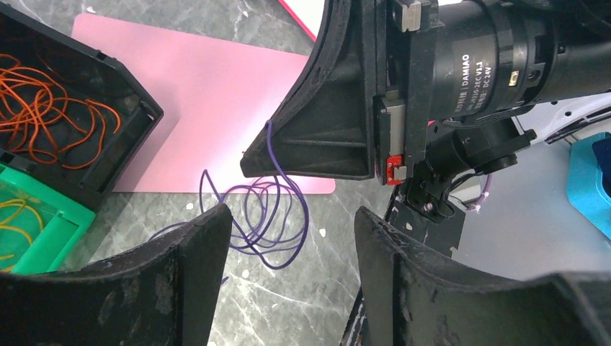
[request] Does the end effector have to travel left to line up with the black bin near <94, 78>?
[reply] Yep.
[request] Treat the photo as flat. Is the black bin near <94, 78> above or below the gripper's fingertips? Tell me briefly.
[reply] The black bin near <94, 78> appears above the gripper's fingertips in the photo.
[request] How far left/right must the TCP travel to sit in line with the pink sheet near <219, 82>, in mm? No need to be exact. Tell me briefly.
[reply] Looks like 107 mm to the left.
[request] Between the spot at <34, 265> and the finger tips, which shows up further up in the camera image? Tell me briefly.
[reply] The finger tips are further up in the camera image.
